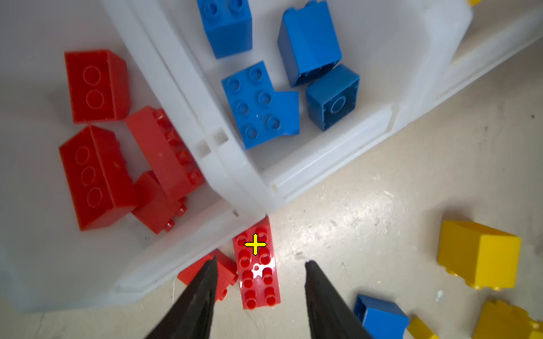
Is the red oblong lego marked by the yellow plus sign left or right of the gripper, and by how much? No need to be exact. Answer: Left by 5 mm
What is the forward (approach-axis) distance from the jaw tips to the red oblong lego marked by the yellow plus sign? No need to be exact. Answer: 50 mm
